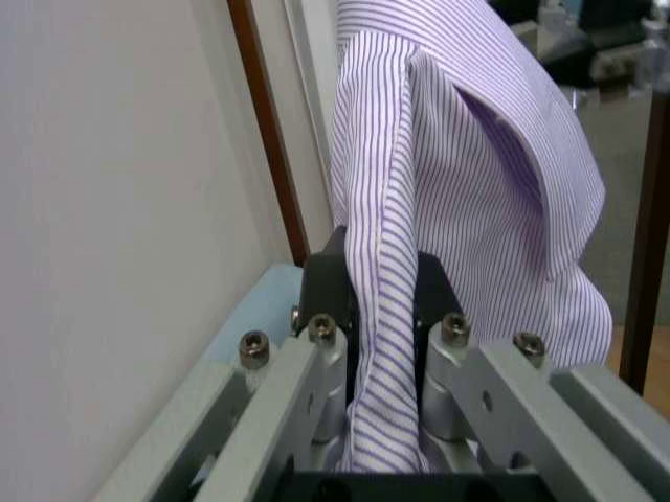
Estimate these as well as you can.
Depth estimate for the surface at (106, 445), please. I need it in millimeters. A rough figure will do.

Approx. 463 mm

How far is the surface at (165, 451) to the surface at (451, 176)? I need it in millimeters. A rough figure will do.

Approx. 135 mm

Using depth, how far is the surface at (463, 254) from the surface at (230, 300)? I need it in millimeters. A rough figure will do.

Approx. 616 mm

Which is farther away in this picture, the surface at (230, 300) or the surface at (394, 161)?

The surface at (230, 300)

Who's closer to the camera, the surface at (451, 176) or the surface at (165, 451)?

The surface at (165, 451)

